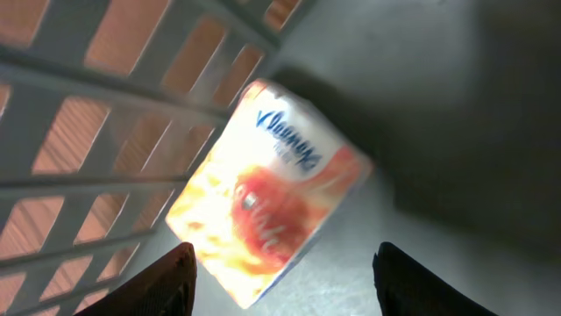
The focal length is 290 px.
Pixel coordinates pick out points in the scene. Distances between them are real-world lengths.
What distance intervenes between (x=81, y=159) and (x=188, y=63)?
0.044 meters

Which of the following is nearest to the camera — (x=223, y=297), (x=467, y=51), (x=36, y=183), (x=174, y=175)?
(x=36, y=183)

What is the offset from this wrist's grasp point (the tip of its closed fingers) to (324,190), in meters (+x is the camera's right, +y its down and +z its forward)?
(0.015, -0.023, 0.002)

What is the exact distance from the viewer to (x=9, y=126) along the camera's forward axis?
0.216ft

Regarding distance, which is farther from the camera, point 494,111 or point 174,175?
point 174,175

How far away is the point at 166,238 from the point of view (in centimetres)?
14.9

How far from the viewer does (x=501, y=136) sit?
0.099 meters

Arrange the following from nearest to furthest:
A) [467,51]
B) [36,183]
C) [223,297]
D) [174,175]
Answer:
[36,183], [467,51], [174,175], [223,297]

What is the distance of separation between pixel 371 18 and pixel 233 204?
0.300 ft

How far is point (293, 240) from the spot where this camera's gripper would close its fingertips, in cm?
1.0

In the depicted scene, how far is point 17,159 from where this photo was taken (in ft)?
0.238

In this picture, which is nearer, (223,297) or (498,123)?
(498,123)

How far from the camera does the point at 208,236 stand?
116 millimetres

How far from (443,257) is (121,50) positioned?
126 millimetres

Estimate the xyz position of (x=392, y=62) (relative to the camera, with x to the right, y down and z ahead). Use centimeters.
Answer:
(4.3, -3.7, 11.1)

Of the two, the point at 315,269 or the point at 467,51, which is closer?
the point at 467,51

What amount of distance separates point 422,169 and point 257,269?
7.4cm

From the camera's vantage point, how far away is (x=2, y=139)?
0.219 feet

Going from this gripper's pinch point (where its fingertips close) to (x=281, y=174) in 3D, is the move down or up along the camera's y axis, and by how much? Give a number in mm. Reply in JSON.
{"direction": "up", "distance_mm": 28}

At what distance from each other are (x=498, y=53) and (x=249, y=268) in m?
0.119

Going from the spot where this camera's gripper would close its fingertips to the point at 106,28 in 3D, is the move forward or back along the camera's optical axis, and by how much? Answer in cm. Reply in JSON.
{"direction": "back", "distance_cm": 2.9}

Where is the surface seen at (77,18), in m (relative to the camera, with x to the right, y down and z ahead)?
(-0.044, -0.030, 0.061)

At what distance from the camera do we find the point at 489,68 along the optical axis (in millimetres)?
99

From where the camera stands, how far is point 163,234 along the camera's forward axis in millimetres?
147

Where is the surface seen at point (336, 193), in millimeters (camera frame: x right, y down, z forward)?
(18, 12, 96)

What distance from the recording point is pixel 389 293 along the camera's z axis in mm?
74

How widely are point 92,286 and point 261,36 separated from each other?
5.60 inches
